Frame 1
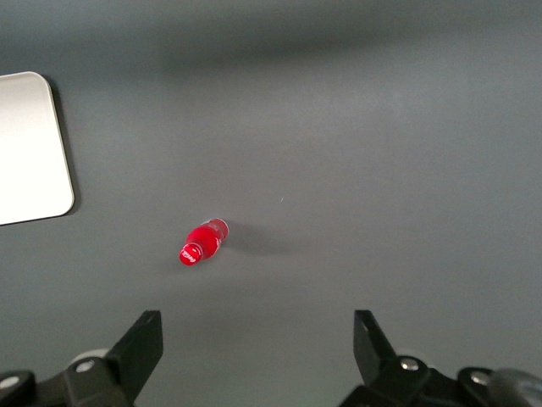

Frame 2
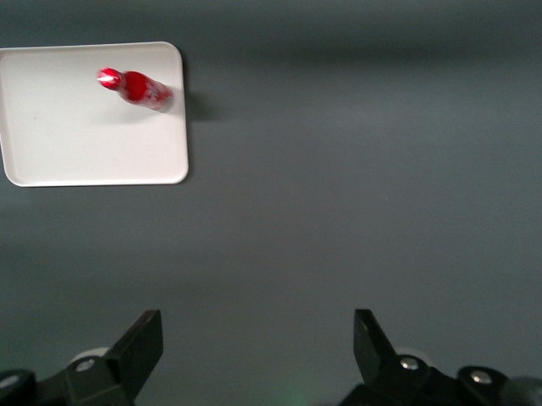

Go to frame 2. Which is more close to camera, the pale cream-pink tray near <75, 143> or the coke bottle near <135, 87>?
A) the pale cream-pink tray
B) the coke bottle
B
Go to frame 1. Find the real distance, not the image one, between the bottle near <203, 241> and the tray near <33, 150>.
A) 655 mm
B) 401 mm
B
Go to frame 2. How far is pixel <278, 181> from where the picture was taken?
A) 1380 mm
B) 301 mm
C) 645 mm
C
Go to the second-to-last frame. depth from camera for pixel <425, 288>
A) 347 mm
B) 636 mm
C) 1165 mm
B
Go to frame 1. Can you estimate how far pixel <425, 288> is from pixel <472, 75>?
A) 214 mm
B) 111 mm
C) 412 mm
C
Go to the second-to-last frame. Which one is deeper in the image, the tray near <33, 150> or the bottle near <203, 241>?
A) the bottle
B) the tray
B
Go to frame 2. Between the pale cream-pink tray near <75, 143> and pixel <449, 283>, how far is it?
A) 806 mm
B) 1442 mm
A
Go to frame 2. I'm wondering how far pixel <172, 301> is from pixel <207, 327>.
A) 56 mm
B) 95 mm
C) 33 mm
B
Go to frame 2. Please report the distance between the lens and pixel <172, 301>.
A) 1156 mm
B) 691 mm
B
